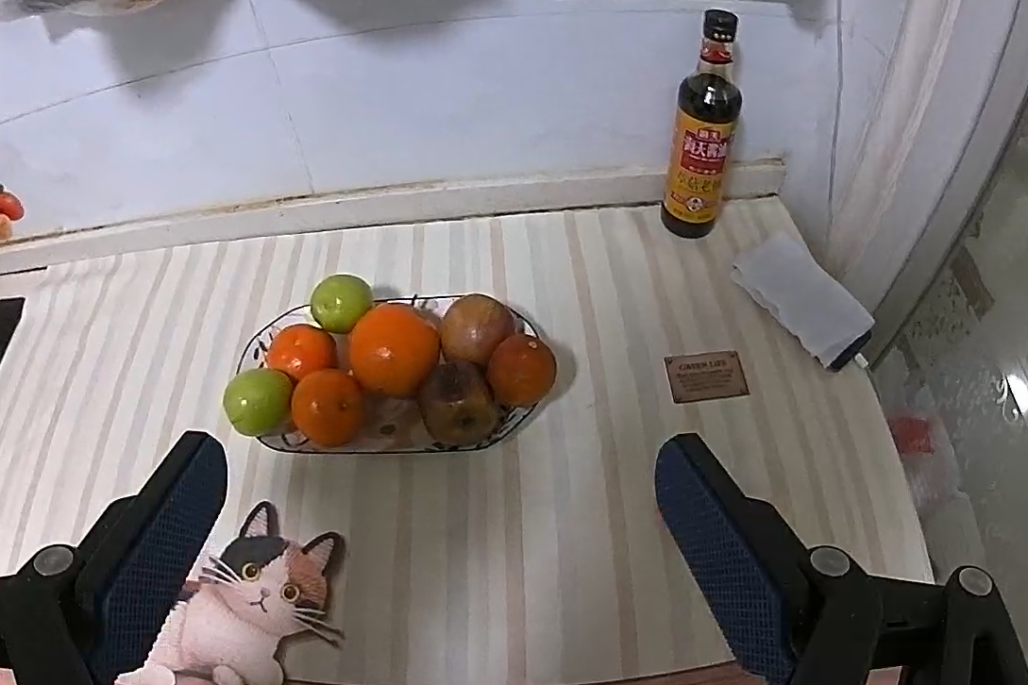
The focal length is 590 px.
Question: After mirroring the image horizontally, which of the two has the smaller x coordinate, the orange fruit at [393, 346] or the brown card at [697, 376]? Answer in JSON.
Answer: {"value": "the brown card"}

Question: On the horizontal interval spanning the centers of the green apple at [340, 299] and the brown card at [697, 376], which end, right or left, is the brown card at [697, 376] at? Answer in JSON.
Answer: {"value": "right"}

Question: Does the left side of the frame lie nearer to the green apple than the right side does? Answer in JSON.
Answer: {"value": "yes"}

